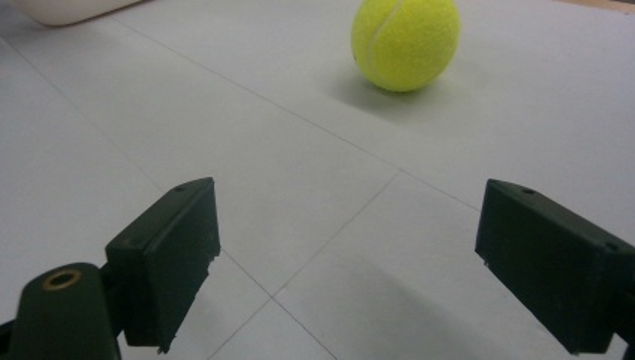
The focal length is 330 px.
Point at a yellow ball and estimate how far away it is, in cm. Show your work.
Position in the image: (405, 33)
Edges: (352, 45), (456, 45)
Apparent size = 456 - 352 = 104 px
Real size ≈ 6.1 cm
Depth = focal length · real size / apparent size = 330 · 6.1 / 104 = 19.4 cm
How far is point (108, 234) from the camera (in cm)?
15.5
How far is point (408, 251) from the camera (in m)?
0.141
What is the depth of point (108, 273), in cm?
6.4
